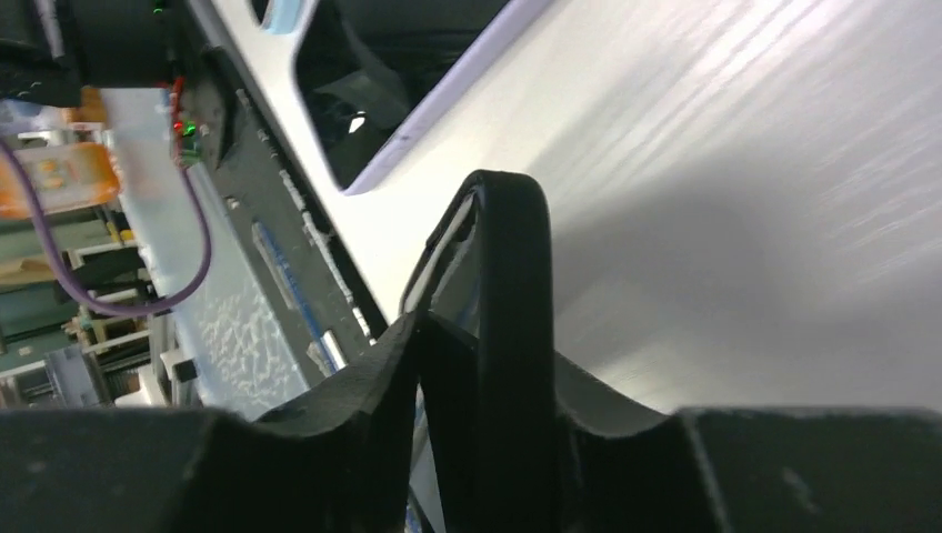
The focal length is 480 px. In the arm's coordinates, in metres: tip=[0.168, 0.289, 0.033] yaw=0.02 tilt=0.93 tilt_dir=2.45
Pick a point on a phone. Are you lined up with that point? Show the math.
Phone: at (393, 56)
Spot straight below the gripper: (521, 297)
Gap right in the picture: about -0.053 m
Gap up in the picture: about 0.080 m
Picture right, in the arm's axes = (cos(yaw), sin(yaw)) = (cos(0.02), sin(0.02)) = (1.000, 0.020)
Picture up, in the arm's axes = (-sin(yaw), cos(yaw)) = (-0.020, 1.000)
Move = gap right * picture right + gap up * picture up = -0.053 * (1.000, 0.020) + 0.080 * (-0.020, 1.000) = (-0.055, 0.079) m
Target = tip + move = (0.168, 0.289) + (-0.055, 0.079) = (0.113, 0.368) m
Distance to move = sqrt((-0.055)^2 + 0.079^2) = 0.096 m
Lined up (within 0.02 m)? 0.096 >= 0.02, so no
